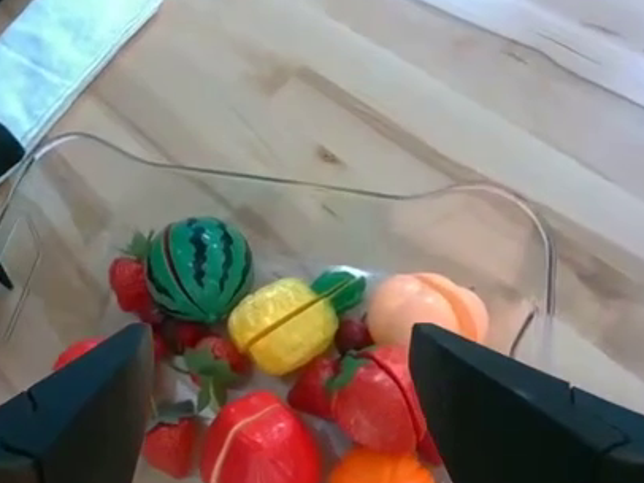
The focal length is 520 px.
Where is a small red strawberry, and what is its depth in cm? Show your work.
Pixel: (170, 442)
Opposite edges: (165, 472), (176, 403)
Size in the image = √((176 - 165)² + (472 - 403)²) = 70 px
Actual size ≈ 3.7 cm
Depth = focal length × actual size / size in the image = 520 × 3.7 / 70 = 27.5 cm
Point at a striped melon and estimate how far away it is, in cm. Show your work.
Pixel: (202, 256)
Opposite edges: (146, 270), (251, 270)
Size in the image = 251 - 146 = 105 px
Actual size ≈ 5.8 cm
Depth = focal length × actual size / size in the image = 520 × 5.8 / 105 = 28.7 cm
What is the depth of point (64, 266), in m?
0.370
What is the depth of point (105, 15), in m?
0.446
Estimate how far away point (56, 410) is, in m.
0.068
